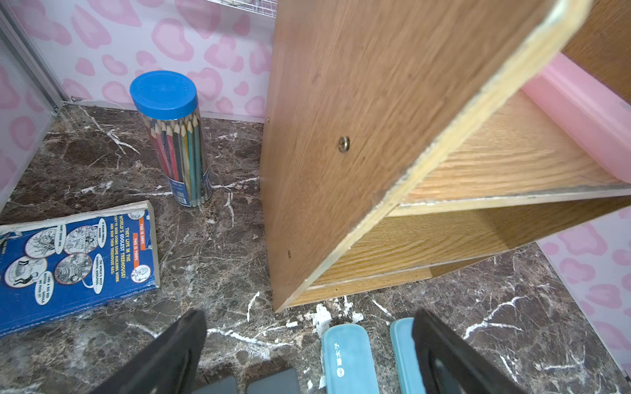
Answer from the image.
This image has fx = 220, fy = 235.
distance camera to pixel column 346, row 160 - 12 cm
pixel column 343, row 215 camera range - 12 cm
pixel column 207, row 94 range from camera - 51 cm
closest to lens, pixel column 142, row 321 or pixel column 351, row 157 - pixel column 351, row 157
